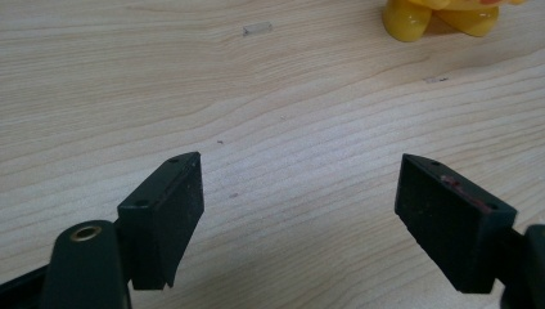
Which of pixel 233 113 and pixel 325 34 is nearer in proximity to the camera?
pixel 233 113

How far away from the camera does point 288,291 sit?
11.7cm

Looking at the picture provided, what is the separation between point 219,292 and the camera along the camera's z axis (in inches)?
4.50

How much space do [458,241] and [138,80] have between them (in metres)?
0.167

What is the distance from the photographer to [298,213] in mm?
134

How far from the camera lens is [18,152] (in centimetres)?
13.3

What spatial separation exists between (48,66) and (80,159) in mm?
68

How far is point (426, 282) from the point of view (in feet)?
0.410

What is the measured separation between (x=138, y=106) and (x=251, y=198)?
0.081 meters

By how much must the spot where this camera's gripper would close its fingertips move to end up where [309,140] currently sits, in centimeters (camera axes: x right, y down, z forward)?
(1.0, -1.5, 4.0)

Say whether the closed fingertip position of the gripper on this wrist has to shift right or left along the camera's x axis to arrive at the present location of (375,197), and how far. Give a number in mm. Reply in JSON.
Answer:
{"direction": "right", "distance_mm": 43}

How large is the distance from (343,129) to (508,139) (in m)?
0.105

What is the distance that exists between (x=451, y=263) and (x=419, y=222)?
1.5 centimetres

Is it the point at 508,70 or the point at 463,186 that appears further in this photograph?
the point at 508,70

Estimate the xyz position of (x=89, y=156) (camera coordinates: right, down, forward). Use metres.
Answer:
(-0.090, 0.001, 0.136)

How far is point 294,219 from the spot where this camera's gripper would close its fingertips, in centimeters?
3.0

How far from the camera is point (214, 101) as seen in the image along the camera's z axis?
0.159 metres

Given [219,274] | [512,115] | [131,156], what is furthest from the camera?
[512,115]

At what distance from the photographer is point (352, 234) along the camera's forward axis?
0.433 feet

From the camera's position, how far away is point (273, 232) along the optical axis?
128mm

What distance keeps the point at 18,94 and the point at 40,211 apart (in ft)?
0.233

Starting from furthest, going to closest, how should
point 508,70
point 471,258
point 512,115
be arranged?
point 508,70 > point 512,115 > point 471,258

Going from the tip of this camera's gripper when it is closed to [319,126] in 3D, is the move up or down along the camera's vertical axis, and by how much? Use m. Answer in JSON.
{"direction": "up", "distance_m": 0.023}

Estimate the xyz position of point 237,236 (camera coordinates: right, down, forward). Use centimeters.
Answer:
(-1.6, 3.7, 12.6)

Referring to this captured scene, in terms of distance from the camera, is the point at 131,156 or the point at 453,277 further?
the point at 131,156

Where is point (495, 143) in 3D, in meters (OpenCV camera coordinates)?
(0.135, -0.007, 0.167)

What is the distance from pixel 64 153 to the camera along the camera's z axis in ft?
0.444
